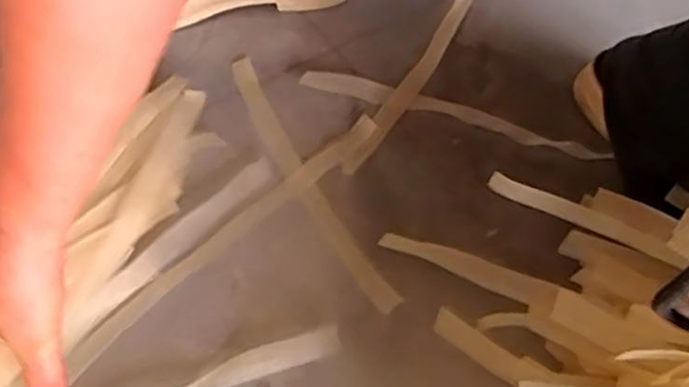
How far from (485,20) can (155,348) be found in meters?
0.405

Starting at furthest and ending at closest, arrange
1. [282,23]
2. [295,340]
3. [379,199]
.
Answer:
1. [282,23]
2. [379,199]
3. [295,340]

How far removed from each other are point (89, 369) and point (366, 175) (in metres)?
0.235

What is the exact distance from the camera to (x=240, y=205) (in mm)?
505

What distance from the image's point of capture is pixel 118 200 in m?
0.464

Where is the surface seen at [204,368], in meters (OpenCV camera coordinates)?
(-0.091, 0.112, 0.445)

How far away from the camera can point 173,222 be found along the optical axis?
48.1cm

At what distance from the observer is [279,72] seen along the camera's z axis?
1.928 ft

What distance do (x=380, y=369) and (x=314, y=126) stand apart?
0.203m

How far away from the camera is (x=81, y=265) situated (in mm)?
449

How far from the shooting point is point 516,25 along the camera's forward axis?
632mm

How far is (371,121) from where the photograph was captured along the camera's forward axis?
548 mm

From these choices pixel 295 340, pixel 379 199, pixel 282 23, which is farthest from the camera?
pixel 282 23

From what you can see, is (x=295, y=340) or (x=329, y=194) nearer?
(x=295, y=340)

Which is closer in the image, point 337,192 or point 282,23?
point 337,192

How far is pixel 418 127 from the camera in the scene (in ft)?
1.819

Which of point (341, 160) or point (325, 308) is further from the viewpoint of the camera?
point (341, 160)

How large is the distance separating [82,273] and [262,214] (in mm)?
131

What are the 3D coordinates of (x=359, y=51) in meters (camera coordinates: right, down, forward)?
(0.013, -0.131, 0.609)

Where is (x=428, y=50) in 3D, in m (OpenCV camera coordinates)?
(0.074, -0.129, 0.594)

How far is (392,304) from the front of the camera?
0.466 m

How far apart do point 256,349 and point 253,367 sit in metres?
0.011

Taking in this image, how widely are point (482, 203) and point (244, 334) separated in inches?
8.00
